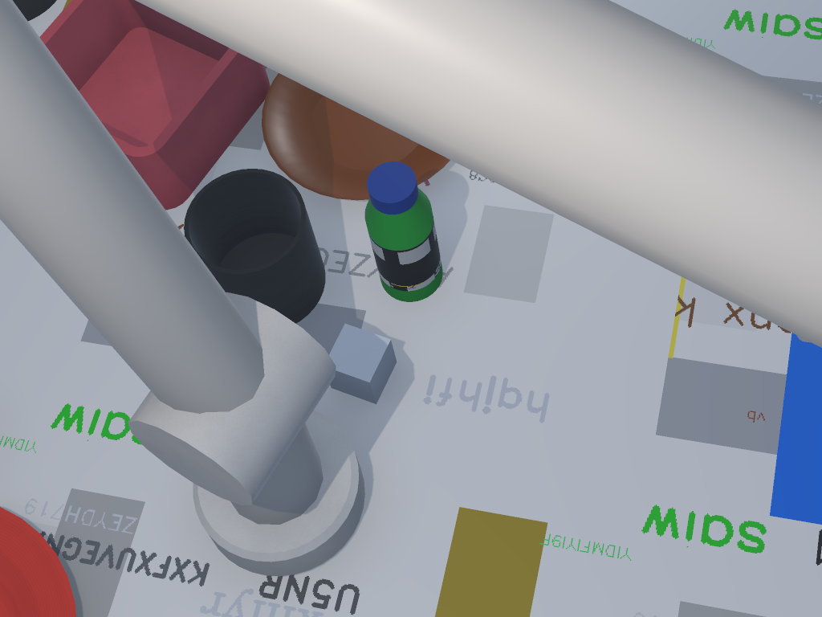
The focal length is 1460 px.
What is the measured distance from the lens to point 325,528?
2.821 feet

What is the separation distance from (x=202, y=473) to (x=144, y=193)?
0.183m

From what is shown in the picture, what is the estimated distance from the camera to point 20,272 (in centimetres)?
101.1

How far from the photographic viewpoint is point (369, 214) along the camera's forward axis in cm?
89.9

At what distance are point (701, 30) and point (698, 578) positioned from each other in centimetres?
40.7

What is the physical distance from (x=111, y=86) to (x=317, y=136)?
6.56 inches

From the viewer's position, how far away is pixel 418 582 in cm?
87.4

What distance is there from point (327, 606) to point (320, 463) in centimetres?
8.5

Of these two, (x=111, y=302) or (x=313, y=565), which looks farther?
(x=313, y=565)

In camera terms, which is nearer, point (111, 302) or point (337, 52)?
point (337, 52)

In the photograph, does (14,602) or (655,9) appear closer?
(14,602)

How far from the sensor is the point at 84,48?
106.3 centimetres

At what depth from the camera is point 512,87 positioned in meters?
0.383

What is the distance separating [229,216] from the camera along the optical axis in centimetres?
96.9

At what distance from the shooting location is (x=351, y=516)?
874mm

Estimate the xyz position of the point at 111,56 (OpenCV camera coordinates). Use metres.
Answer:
(-0.225, -0.189, 1.091)

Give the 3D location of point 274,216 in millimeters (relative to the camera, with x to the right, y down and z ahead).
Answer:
(-91, -62, 979)
